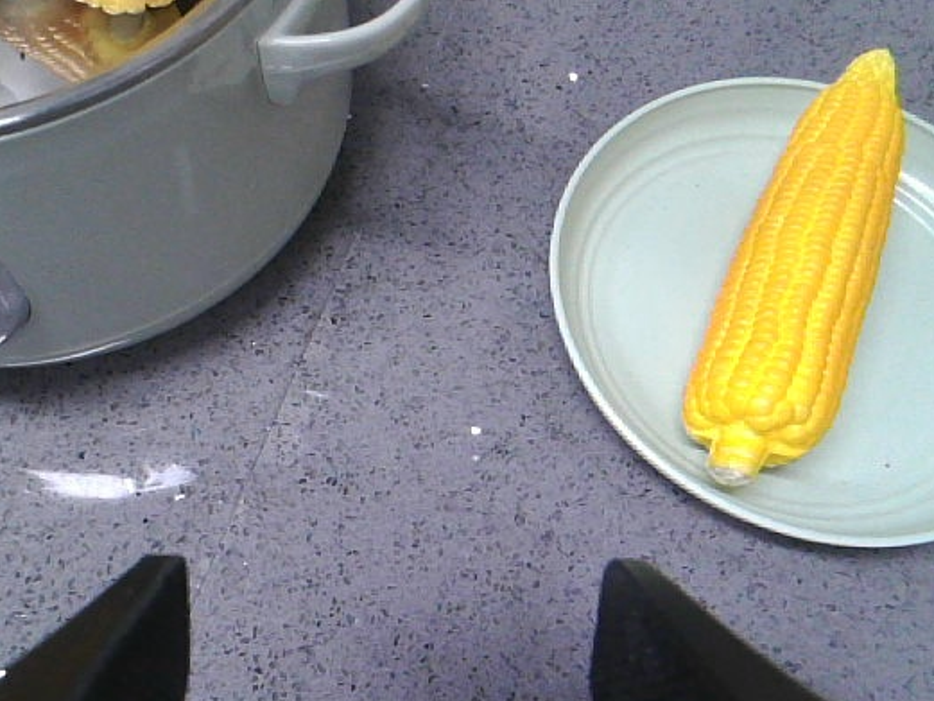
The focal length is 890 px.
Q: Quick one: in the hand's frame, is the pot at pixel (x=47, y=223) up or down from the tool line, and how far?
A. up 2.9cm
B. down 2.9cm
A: A
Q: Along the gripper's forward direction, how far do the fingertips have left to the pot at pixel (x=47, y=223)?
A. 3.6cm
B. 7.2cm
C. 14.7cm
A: C
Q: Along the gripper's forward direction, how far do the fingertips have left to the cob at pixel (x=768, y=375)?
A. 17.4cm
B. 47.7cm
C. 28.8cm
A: A
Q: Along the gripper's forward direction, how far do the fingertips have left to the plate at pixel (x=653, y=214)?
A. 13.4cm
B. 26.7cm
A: B
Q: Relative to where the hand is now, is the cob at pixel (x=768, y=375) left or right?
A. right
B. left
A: A
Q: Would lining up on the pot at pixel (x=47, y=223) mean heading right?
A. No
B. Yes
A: A
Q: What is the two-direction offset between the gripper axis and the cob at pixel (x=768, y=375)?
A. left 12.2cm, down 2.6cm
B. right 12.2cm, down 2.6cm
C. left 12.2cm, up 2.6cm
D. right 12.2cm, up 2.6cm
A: B
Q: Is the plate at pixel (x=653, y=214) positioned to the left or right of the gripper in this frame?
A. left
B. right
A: B
